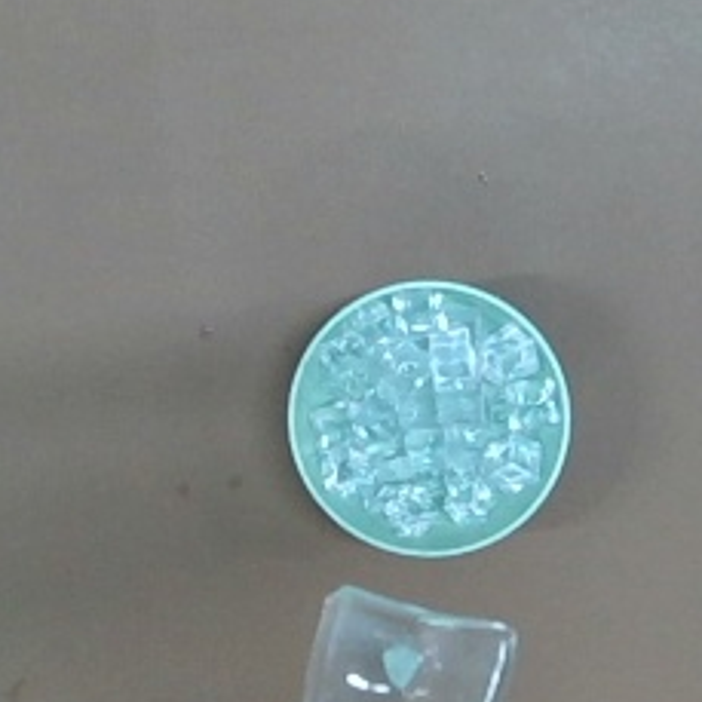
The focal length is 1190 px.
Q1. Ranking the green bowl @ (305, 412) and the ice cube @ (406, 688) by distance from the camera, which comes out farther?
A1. Given the green bowl @ (305, 412) and the ice cube @ (406, 688), the farther one from the lens is the green bowl.

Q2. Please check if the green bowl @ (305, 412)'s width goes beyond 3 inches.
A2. yes

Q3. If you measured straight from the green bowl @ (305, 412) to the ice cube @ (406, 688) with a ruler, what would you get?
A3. The vector from the green bowl @ (305, 412) to the ice cube @ (406, 688) has a length of 41.3 centimetres.

